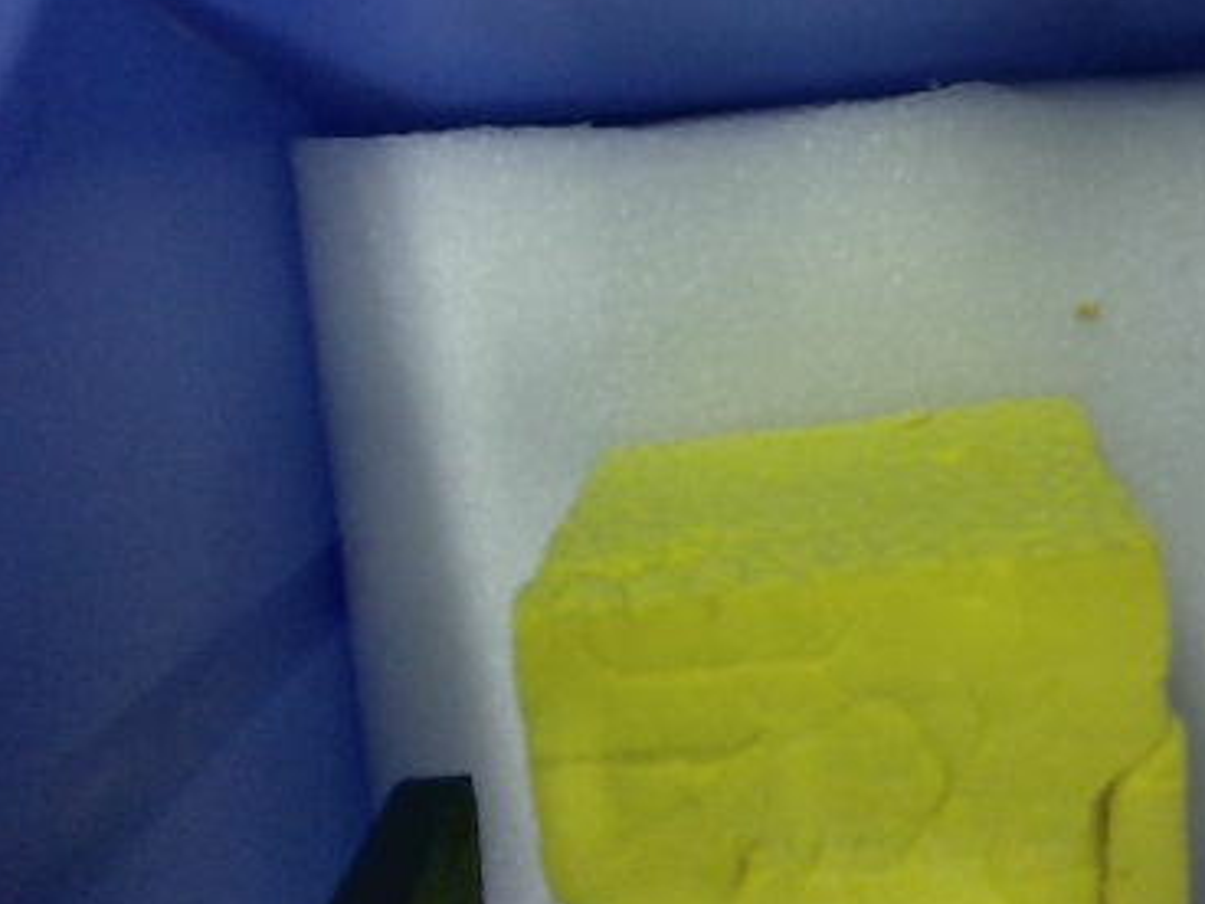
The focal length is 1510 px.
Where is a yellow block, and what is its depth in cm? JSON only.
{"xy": [856, 735], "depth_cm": 13.4}
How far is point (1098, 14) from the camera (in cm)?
17.4
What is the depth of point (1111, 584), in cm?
13.1
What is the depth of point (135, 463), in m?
0.15
